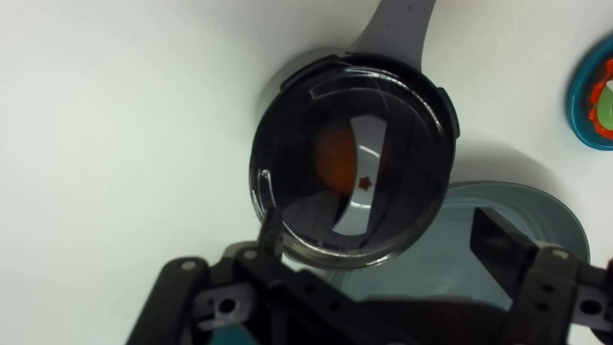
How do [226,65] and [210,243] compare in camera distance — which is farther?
[210,243]

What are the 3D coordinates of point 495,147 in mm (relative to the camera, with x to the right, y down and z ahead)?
(160, -22, 301)

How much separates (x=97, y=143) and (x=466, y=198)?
291mm

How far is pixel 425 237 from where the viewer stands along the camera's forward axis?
328 millimetres

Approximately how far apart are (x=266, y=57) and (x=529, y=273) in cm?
20.5

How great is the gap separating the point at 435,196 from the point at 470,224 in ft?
0.481

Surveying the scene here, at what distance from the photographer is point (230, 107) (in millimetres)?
255

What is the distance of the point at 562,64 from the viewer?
10.97 inches

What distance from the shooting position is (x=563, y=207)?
28.7 centimetres

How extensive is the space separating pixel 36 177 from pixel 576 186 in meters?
0.456

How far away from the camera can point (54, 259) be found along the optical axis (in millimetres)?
283

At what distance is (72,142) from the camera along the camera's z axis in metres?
0.248

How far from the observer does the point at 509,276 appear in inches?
5.10

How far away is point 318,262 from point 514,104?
211mm

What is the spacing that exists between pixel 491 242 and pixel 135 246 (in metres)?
0.264

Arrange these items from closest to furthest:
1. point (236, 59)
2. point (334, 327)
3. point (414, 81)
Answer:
1. point (334, 327)
2. point (414, 81)
3. point (236, 59)

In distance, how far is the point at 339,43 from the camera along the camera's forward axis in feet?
0.815

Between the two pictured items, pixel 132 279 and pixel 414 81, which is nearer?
pixel 414 81

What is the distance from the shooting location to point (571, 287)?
0.092 m

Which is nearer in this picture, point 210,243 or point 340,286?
point 210,243

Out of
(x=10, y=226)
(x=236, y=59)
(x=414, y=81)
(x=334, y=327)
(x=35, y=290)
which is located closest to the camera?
(x=334, y=327)

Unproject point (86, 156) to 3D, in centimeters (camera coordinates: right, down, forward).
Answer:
(-16.0, -1.2, 25.4)

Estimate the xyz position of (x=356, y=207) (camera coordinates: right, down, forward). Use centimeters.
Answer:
(2.7, 1.9, 19.8)
